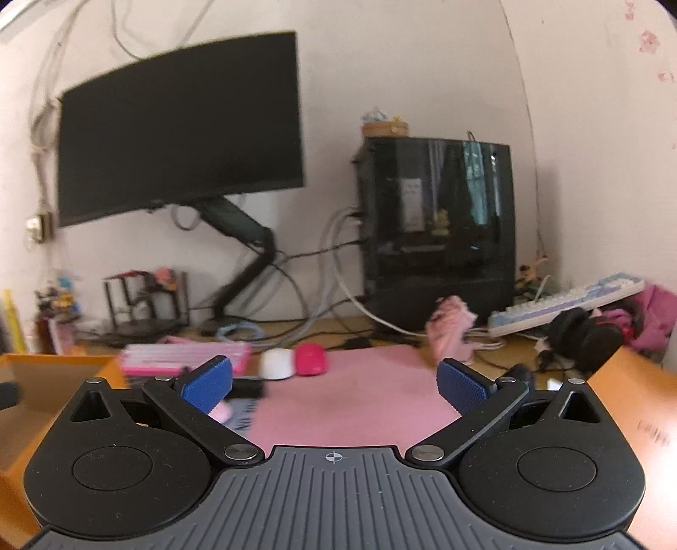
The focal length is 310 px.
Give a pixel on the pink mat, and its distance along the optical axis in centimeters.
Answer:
(360, 394), 45.9 centimeters

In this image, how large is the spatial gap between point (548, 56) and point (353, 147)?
2.248 feet

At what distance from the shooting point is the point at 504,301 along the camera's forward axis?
0.678m

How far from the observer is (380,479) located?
5.0 centimetres

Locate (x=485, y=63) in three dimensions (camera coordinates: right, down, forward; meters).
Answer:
(0.475, -0.689, 0.740)

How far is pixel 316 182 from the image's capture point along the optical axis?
0.785 m

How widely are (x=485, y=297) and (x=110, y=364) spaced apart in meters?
0.724

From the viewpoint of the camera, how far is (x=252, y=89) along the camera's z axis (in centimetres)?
50.8

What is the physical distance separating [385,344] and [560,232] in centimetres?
62.3

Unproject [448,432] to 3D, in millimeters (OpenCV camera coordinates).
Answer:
(26, 34, 63)

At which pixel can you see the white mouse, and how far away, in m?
(277, 364), 0.525 m

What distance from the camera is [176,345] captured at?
0.606 metres

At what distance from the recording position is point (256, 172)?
545mm

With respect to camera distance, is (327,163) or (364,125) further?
(327,163)

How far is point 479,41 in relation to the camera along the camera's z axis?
2.367 feet

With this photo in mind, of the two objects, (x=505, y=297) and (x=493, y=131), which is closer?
(x=505, y=297)

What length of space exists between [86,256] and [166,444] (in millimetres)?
1030

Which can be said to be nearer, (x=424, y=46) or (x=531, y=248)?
(x=424, y=46)

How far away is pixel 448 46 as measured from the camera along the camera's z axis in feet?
2.379
